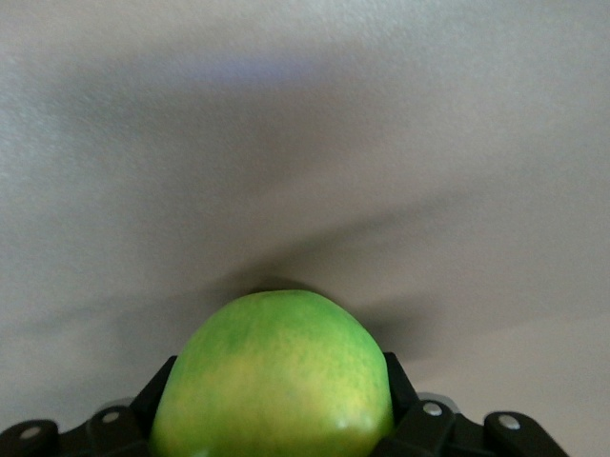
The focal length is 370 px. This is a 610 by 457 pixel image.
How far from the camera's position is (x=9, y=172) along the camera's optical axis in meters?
0.126

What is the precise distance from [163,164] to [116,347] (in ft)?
0.295

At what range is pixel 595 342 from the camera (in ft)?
0.531

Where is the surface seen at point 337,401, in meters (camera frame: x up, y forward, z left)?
(-0.046, 0.098, -0.008)

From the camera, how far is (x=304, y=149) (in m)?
0.123

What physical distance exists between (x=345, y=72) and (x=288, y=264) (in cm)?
7.1

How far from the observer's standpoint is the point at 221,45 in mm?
109

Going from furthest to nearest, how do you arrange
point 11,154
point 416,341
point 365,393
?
point 416,341 → point 11,154 → point 365,393

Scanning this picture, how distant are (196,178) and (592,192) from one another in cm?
14.1

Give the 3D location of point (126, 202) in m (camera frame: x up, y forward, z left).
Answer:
(0.010, 0.131, 0.065)

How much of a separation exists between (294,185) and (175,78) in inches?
1.99

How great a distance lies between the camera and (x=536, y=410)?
0.596 feet

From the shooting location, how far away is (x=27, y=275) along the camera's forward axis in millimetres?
145

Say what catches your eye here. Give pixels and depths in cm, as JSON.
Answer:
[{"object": "apple", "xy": [274, 381], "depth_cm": 9.8}]

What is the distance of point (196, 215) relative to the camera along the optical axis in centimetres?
13.4

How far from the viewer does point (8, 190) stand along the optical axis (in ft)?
0.424

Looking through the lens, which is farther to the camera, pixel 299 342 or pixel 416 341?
pixel 416 341

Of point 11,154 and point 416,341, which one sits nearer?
point 11,154
